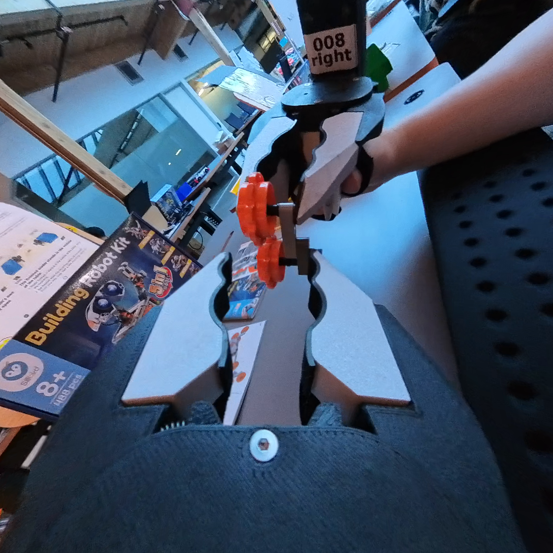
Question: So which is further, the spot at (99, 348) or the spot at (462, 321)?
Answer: The spot at (99, 348)

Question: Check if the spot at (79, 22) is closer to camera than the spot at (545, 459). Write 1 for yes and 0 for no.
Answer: 0

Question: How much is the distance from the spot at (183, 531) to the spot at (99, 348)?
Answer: 40.9 cm

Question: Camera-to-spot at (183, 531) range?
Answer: 4.0 cm

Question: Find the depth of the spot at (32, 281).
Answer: 42.7 cm

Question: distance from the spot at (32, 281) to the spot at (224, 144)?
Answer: 305.5 cm

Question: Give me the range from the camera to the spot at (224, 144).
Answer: 299.4 cm

